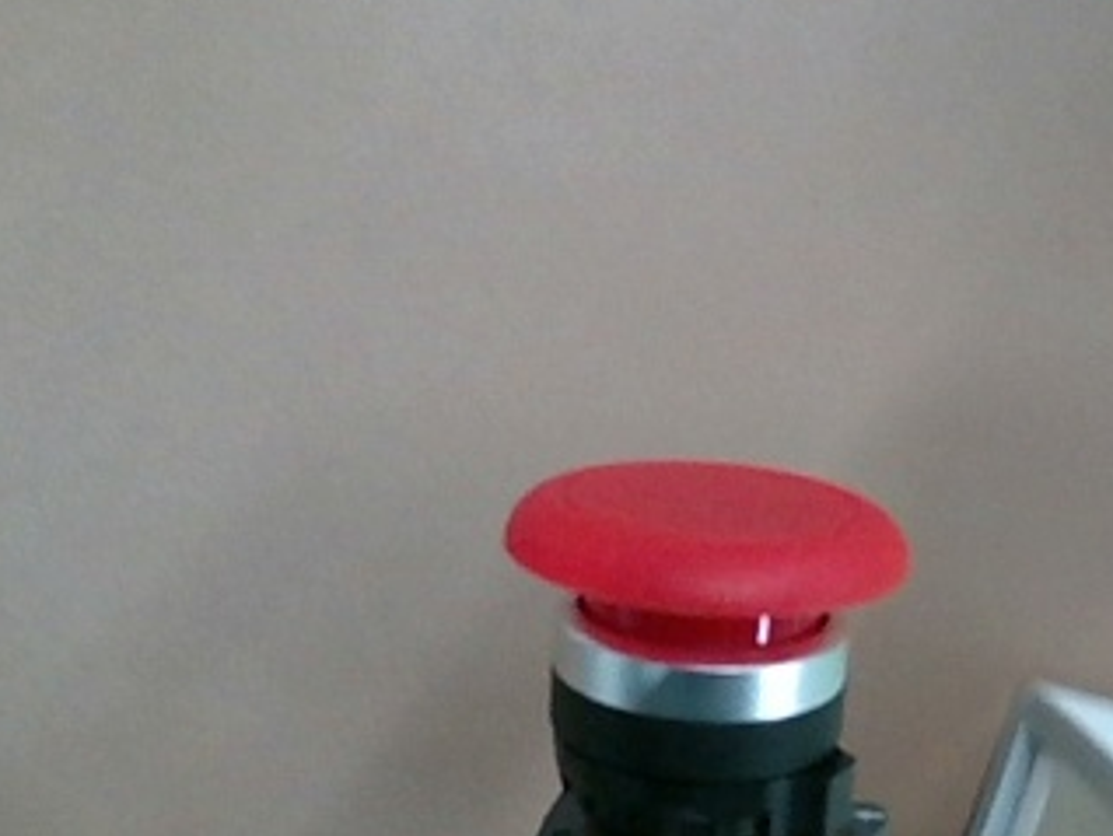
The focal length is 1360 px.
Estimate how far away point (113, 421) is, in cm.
35.2
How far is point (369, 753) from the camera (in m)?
0.388
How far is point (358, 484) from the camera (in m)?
0.366
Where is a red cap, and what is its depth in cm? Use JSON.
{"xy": [698, 536], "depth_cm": 12.7}
